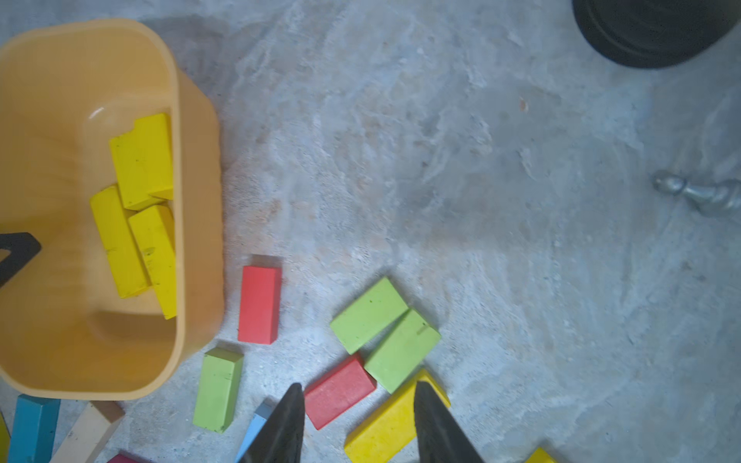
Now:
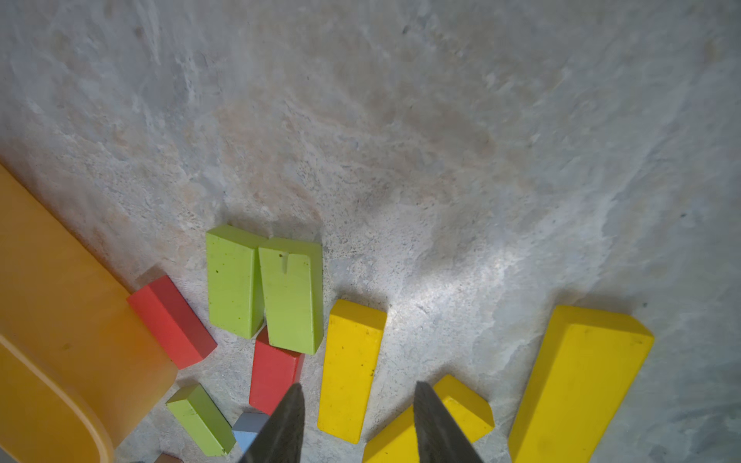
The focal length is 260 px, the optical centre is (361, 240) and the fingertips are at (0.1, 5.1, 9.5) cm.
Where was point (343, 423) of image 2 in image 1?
[371, 457]
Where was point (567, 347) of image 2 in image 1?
out of view
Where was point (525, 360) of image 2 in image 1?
out of view
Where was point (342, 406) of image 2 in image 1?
[381, 442]
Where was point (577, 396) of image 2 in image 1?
out of view
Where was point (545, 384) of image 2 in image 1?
out of view
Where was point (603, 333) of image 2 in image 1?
out of view
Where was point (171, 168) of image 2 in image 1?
[379, 224]
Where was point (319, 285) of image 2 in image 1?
[424, 353]
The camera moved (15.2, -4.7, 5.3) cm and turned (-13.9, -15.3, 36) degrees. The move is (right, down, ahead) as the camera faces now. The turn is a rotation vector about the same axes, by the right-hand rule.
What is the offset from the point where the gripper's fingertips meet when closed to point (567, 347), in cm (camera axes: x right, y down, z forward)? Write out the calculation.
Match in image 1: out of view, so can't triangulate
Depth by eye ≈ 11.1 cm
Right of the camera ≈ 8.8 cm
Down from the camera ≈ 4.3 cm
Offset = (right, down, depth) − fingertips = (8.8, 4.3, 11.1) − (0.1, 5.1, 9.5) = (8.7, -0.8, 1.6) cm
Between the fingers? no
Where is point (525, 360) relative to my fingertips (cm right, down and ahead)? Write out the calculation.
Match in image 1: out of view, so can't triangulate
Depth by eye ≈ 13.4 cm
Right of the camera ≈ 8.5 cm
Down from the camera ≈ 5.8 cm
Offset = (right, down, depth) − fingertips = (8.5, 5.8, 13.4) − (0.1, 5.1, 9.5) = (8.4, 0.7, 3.9) cm
Between the fingers? no
